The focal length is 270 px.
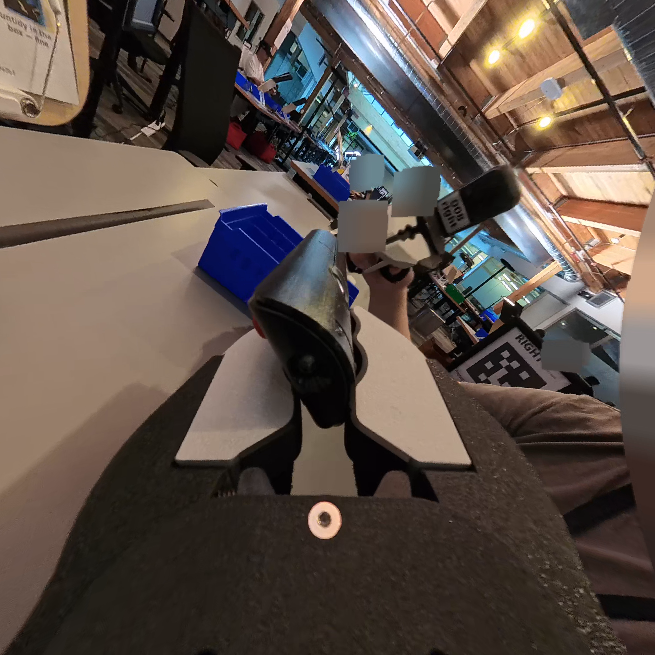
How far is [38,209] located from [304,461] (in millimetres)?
427

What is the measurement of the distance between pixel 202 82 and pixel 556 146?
5.734 metres

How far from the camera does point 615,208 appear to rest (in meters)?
4.233

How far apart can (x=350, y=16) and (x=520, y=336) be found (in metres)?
6.515

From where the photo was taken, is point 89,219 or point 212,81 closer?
point 89,219

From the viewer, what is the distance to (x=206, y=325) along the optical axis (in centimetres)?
37.7

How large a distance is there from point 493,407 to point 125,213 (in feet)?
2.158

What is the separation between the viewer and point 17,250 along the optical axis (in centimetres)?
26.9

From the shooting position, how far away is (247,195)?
0.961 meters

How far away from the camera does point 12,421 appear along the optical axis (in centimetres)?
19.0

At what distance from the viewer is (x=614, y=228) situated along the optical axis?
401.2cm

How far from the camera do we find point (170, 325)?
335mm

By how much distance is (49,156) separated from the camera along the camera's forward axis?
1.254ft

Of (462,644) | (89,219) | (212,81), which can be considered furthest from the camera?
(212,81)

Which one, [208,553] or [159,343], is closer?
[208,553]

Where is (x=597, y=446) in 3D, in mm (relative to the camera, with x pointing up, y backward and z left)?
(-148, -340, -335)

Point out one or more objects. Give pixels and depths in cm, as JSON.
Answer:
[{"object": "black remote", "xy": [305, 319], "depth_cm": 6.3}, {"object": "blue bin", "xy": [248, 248], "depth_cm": 41.7}, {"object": "grey table", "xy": [88, 283], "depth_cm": 29.7}]

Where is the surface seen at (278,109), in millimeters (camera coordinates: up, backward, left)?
(3664, -4623, 823)
